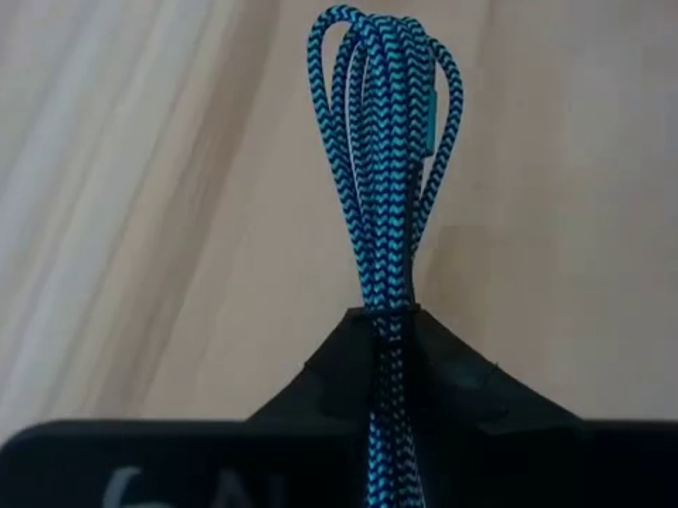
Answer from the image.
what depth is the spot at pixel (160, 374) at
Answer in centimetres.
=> Close to 20.0 cm.
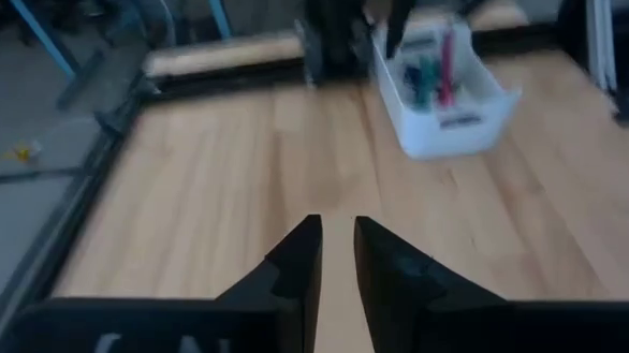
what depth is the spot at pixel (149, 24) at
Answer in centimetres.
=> Close to 308.7 cm.
